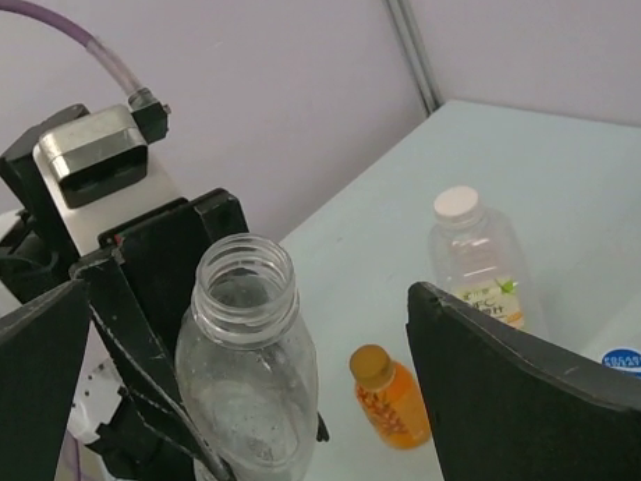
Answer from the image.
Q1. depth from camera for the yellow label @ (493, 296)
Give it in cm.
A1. 48.1 centimetres

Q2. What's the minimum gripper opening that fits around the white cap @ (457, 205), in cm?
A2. 3.6 centimetres

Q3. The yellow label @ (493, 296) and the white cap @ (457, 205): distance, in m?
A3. 0.090 metres

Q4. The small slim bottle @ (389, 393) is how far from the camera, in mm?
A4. 524 millimetres

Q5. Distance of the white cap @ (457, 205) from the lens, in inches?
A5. 18.4 inches

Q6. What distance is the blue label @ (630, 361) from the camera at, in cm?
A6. 32.9 centimetres

